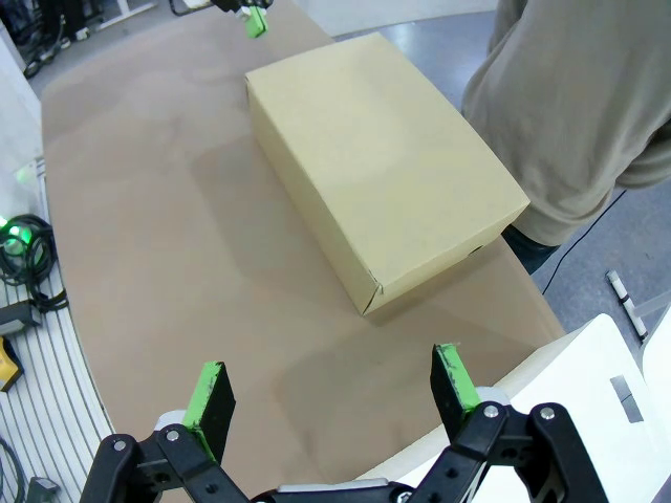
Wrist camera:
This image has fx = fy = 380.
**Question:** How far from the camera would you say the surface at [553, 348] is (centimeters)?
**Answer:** Maybe 35.2 centimeters.

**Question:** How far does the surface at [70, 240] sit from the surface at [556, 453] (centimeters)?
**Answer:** Approximately 71.3 centimeters.

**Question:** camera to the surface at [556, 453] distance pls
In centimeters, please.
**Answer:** Around 7.3 centimeters.

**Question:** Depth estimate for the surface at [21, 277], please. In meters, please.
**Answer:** It's about 0.716 meters away.

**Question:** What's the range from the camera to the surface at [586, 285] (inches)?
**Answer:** 44.1 inches or so.

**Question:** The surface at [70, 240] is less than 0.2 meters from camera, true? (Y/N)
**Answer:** N

